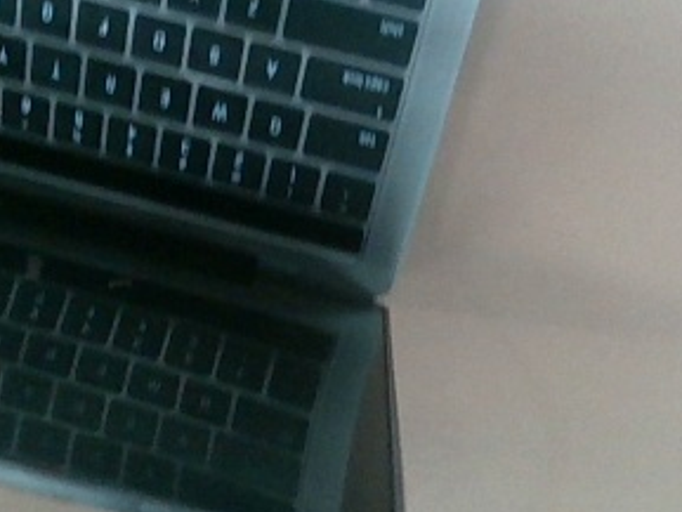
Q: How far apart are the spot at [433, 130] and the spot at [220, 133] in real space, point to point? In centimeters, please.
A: 7.0 centimeters
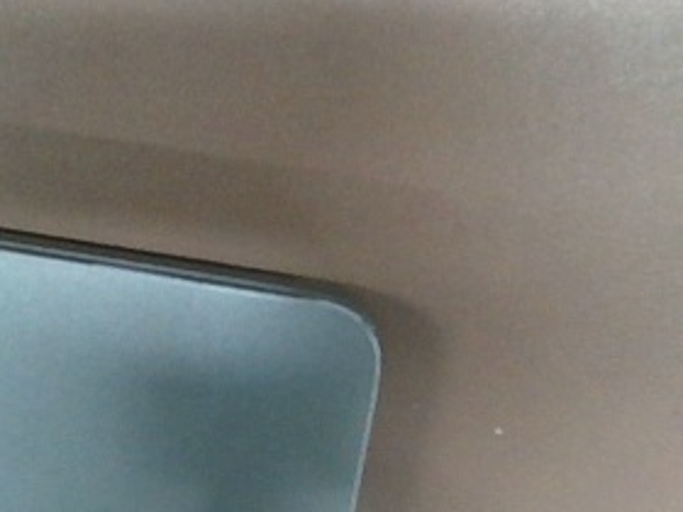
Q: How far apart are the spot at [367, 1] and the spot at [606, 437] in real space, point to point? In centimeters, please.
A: 7.8 centimeters
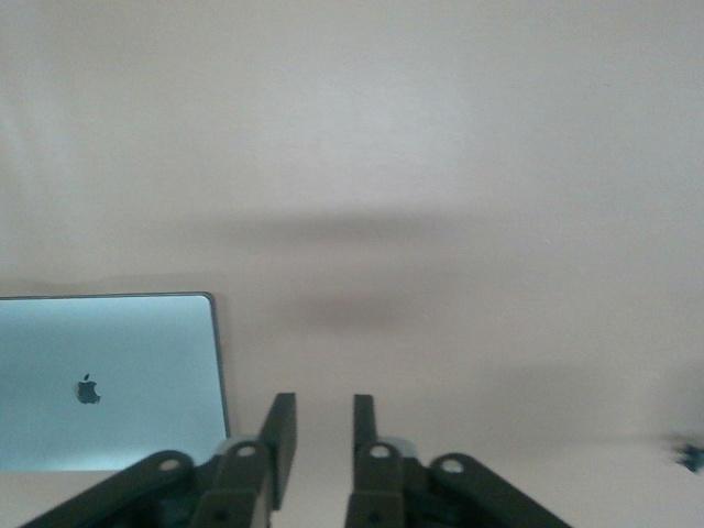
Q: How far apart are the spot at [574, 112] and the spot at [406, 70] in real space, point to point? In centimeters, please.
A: 17.0 centimeters
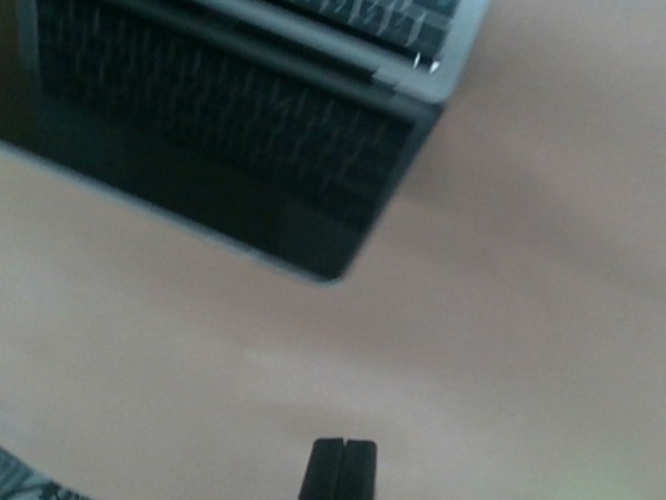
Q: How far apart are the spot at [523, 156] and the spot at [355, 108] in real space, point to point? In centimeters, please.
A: 11.2 centimeters
